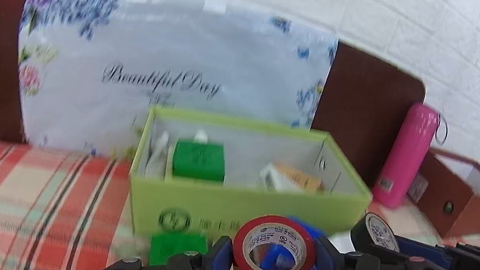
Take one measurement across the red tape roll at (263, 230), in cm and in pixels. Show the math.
Physical size ≈ 4.0 cm
Opposite edges: (233, 258), (315, 254)
Size in pixels = √((315 - 233)² + (258 - 254)²) = 82 px
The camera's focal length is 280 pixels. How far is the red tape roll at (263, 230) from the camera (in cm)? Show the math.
Depth = focal length × physical size / size in pixels = 280 × 4.0 / 82 = 13.7 cm
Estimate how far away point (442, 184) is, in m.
0.466
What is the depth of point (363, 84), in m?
0.425
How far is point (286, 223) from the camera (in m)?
0.143
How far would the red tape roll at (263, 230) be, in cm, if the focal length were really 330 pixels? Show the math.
Depth = focal length × physical size / size in pixels = 330 × 4.0 / 82 = 16.1 cm
